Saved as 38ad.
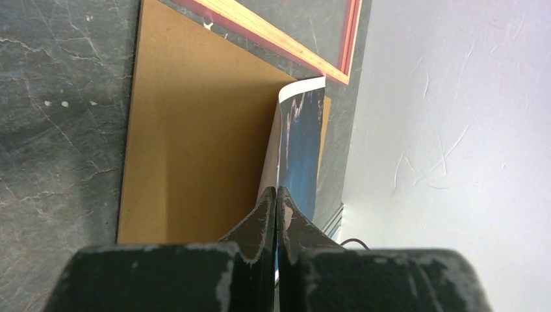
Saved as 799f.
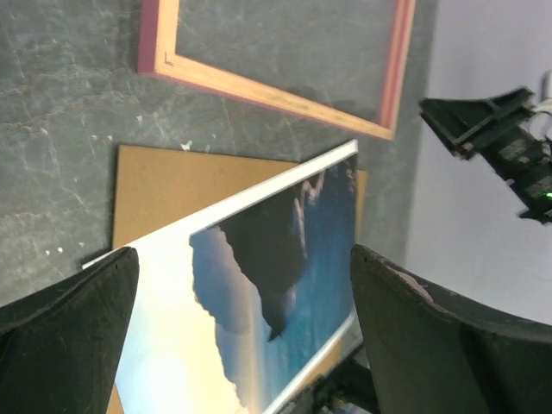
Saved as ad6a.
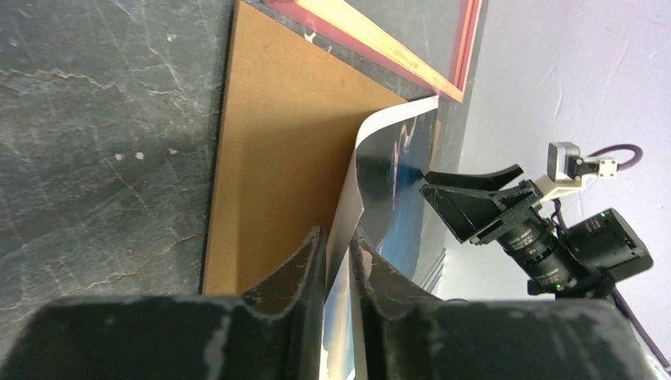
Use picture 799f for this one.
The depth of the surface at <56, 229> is 22 cm.
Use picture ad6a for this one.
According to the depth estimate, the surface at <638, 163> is 63 cm from the camera.
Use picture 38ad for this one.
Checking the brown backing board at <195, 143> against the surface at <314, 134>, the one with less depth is the brown backing board at <195, 143>.
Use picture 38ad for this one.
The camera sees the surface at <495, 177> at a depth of 68 cm.
